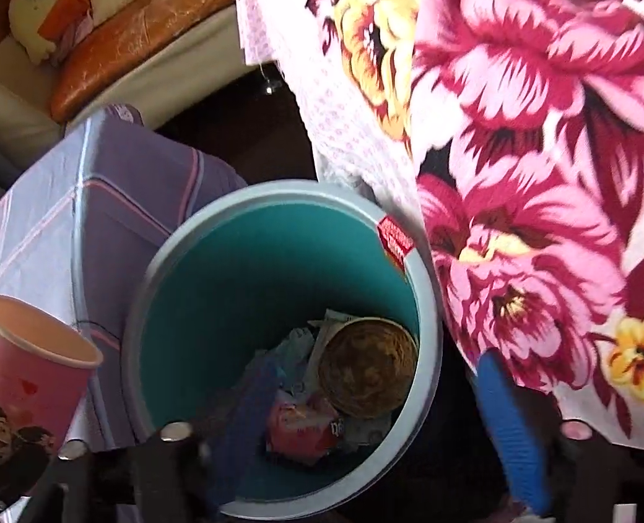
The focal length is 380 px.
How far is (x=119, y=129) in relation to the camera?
37.4 centimetres

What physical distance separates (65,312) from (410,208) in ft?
0.856

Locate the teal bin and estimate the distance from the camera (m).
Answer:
(285, 259), 0.351 m

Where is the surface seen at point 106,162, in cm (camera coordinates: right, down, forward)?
(-22.0, -9.7, 33.2)

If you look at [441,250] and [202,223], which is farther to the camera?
[202,223]

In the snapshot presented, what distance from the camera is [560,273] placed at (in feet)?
0.365

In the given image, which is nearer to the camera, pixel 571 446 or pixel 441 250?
pixel 571 446

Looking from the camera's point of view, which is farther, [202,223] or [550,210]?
[202,223]

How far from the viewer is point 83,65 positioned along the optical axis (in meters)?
0.811

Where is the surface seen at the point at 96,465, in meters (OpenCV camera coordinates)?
(-0.054, 0.046, 0.067)

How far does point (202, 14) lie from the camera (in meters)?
0.772

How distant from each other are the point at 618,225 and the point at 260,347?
0.383 m

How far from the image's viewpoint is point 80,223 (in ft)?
0.895

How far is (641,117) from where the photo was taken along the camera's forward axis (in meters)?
0.083

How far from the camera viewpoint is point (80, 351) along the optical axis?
182 millimetres

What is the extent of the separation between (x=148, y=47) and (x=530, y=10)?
0.951 metres

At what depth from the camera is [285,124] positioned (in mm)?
1070

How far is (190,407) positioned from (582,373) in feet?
0.950
